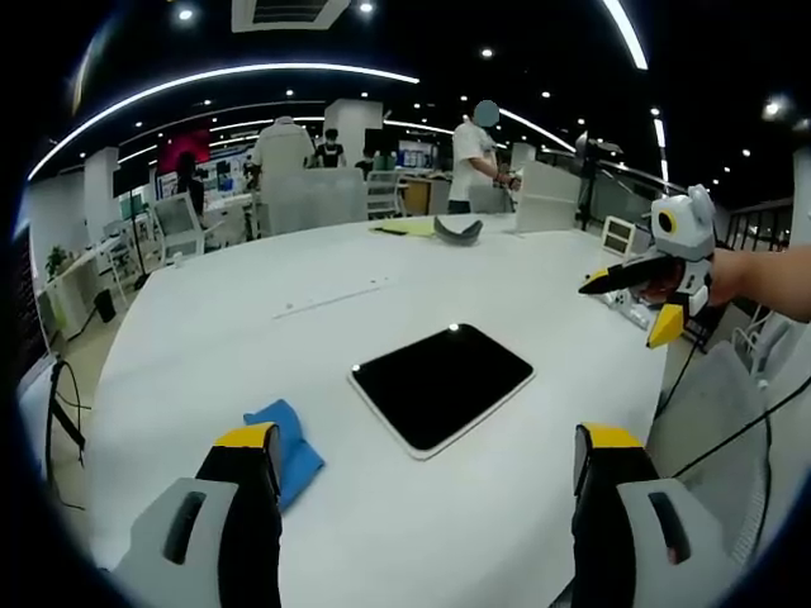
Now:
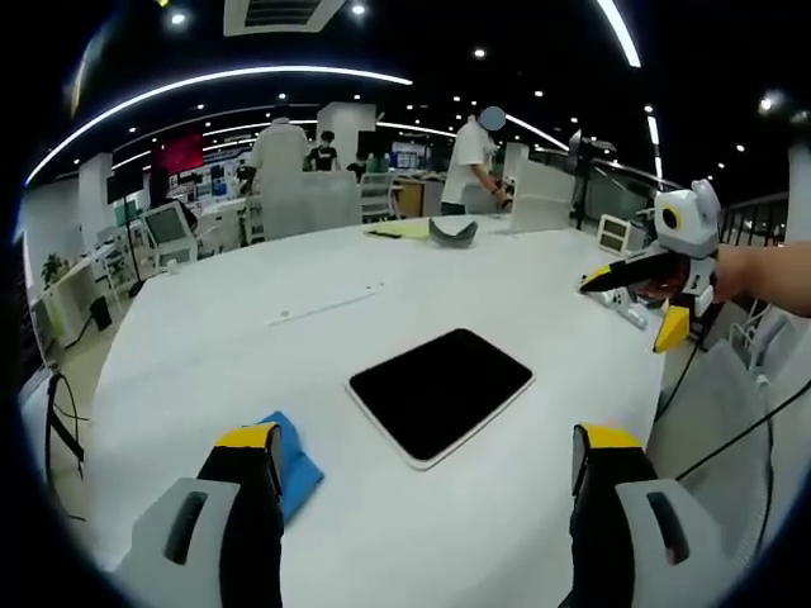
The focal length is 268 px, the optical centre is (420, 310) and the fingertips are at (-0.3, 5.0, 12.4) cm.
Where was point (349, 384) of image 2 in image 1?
[352, 375]
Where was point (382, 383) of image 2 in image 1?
[385, 375]
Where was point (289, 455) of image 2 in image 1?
[289, 445]
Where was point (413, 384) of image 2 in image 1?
[416, 376]
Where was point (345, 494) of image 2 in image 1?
[346, 483]
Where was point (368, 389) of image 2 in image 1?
[371, 381]
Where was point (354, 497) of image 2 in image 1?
[354, 485]
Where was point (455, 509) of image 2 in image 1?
[454, 501]
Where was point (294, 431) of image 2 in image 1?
[296, 419]
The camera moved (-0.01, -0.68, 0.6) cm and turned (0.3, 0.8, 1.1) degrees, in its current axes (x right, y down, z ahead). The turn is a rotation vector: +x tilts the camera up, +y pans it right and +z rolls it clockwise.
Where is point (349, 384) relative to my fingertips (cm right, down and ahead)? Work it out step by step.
Match in image 1: (352, 375)
Lens distortion: small
Without the rotation = (352, 375) rotated by (-0.3, -0.8, -1.1) degrees = (349, 378)
Shift in y = 378 - 384 = -6 px, too small to triangulate
Depth ≈ 33.5 cm
Right of the camera ≈ -9.4 cm
Down from the camera ≈ 9.8 cm
From the fingertips = (right, down, depth) - fingertips = (-9.4, 9.8, 33.5) - (-0.3, 5.0, 12.4) = (-9.1, 4.8, 21.1) cm
Would the fingertips close on that exact spot? no
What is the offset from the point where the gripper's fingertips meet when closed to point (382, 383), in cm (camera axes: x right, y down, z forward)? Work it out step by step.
Match in image 1: (385, 375)
Lens distortion: small
Without the rotation = (385, 375) rotated by (-0.3, -0.8, -1.1) degrees = (382, 377)
Shift in y = 377 - 383 = -6 px, too small to triangulate
Depth ≈ 34.1 cm
Right of the camera ≈ -5.1 cm
Down from the camera ≈ 9.6 cm
From the fingertips = (right, down, depth) - fingertips = (-5.1, 9.6, 34.1) - (-0.3, 5.0, 12.4) = (-4.8, 4.6, 21.7) cm
Would the fingertips close on that exact spot? no
